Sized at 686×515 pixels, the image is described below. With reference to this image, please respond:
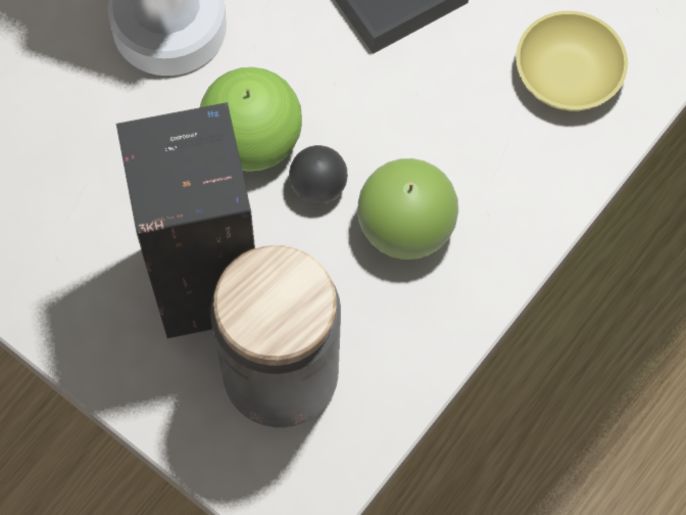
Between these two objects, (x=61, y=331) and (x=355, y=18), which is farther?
(x=355, y=18)

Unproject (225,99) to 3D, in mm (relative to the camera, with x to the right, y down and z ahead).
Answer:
(-85, -114, 1072)

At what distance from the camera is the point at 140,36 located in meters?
1.128

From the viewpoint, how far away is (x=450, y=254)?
110.4cm

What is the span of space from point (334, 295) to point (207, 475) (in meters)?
0.191

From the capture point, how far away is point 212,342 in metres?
1.075

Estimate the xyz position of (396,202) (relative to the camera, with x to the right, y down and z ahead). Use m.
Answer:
(0.038, -0.038, 1.046)

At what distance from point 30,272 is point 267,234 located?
0.177 metres

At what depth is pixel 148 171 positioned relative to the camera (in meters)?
0.907

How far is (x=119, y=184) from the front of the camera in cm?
112.1

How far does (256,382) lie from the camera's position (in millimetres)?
953

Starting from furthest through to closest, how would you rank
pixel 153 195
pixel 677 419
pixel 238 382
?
pixel 677 419 → pixel 238 382 → pixel 153 195

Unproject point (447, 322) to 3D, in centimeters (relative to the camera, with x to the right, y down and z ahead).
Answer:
(7.6, 4.7, 108.4)

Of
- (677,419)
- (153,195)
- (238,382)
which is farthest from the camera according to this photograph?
(677,419)

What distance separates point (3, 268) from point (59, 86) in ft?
0.506

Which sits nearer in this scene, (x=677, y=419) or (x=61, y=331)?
(x=61, y=331)

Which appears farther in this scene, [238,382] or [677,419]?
[677,419]

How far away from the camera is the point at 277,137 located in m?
1.075

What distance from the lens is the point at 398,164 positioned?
1064 mm

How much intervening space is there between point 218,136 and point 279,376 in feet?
0.507

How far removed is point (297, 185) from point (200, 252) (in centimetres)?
16.5

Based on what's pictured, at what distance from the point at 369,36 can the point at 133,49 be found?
18.1 centimetres

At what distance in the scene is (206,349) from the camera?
3.521ft
